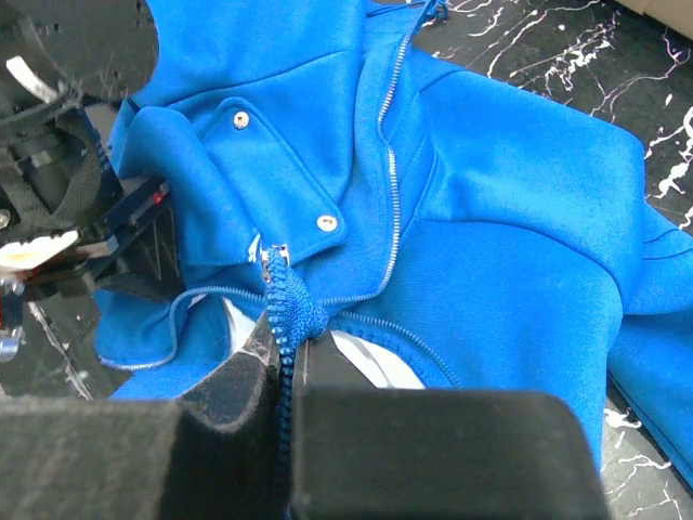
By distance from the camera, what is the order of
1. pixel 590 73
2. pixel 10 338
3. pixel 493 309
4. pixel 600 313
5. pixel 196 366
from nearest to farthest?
pixel 10 338, pixel 600 313, pixel 493 309, pixel 196 366, pixel 590 73

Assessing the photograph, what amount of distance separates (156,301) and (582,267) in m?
0.258

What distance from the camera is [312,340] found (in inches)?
4.38

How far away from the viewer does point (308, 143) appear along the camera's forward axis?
0.344 m

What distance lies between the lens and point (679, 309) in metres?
0.269

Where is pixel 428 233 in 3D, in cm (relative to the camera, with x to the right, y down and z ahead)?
(5.5, -1.8, 32.3)

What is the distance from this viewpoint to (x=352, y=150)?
33.7cm

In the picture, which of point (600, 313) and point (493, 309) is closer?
point (600, 313)

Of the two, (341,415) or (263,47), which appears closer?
(341,415)

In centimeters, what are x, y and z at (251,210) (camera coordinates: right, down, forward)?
(-6.3, -3.3, 31.0)

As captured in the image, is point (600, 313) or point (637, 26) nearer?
point (600, 313)

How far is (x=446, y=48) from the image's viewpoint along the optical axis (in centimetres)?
41.1

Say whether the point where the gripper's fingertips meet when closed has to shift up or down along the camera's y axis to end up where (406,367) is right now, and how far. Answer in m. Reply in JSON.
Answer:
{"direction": "down", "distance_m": 0.047}

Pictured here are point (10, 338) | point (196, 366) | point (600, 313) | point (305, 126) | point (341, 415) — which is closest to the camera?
point (341, 415)

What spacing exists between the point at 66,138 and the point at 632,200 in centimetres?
31.9

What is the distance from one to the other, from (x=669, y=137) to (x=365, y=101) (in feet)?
0.760

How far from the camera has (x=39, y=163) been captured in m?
0.227

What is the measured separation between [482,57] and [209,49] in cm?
22.5

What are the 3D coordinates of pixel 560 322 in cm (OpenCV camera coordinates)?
(10.8, 3.2, 24.4)

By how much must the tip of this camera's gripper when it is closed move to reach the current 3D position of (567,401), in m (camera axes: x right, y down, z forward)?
(0.119, 0.047, 0.074)

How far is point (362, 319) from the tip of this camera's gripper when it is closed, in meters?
0.163

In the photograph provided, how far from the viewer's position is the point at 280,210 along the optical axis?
0.311 m

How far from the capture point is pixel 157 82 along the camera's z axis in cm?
35.7

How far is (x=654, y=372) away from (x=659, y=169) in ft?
0.535

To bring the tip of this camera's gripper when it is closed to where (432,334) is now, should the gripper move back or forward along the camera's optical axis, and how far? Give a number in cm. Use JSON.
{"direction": "forward", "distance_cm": 13.9}

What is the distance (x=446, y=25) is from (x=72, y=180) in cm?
33.7

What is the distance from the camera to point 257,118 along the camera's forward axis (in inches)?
13.60
